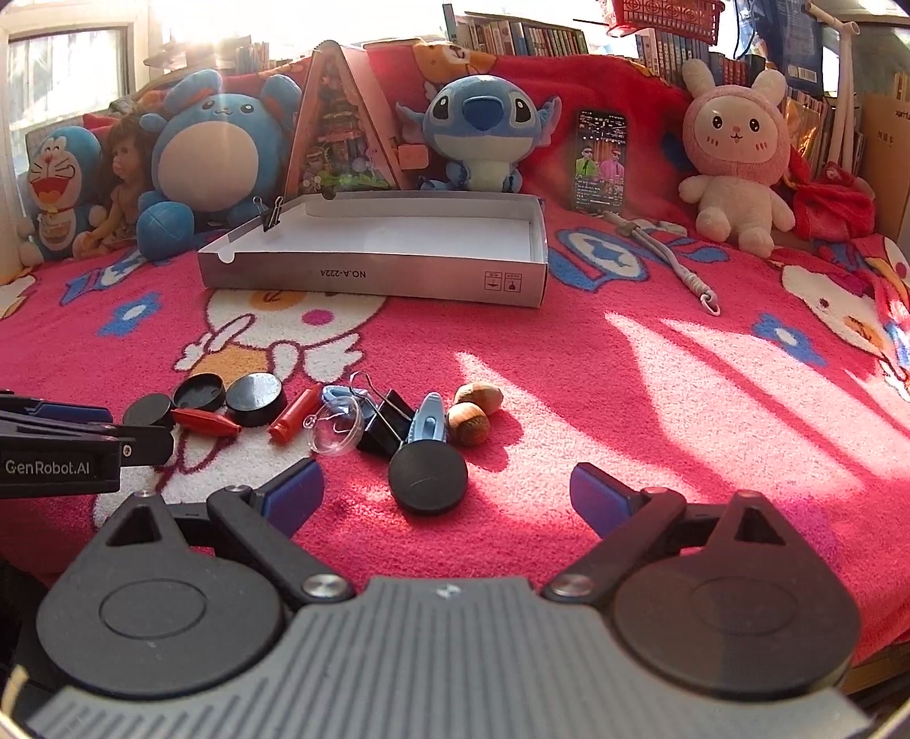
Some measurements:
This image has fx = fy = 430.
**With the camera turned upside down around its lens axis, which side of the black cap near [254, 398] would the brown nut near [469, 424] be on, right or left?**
left

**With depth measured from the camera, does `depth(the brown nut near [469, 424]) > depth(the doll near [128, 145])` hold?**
no

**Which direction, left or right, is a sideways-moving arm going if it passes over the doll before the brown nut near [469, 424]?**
right

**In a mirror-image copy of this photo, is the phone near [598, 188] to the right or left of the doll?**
left

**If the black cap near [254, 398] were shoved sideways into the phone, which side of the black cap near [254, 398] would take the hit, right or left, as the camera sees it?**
right

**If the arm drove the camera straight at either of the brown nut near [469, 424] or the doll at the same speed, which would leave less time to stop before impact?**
the brown nut

